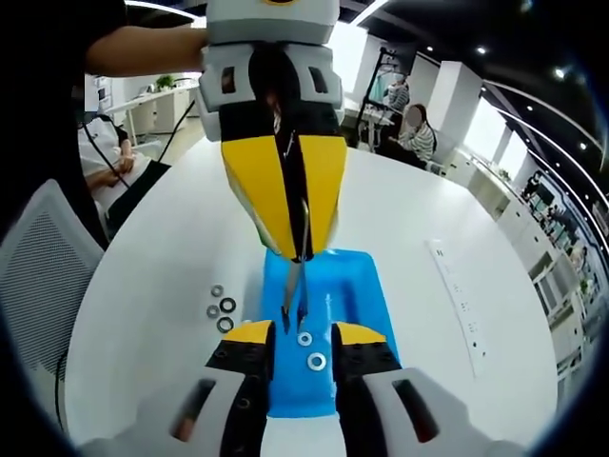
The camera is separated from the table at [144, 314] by 6.4 in.
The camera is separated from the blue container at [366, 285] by 8.6 in.
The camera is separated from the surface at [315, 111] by 3.1 in.
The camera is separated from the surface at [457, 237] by 16.0 in.
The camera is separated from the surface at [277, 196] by 2.7 in.
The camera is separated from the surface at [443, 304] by 10.0 in.
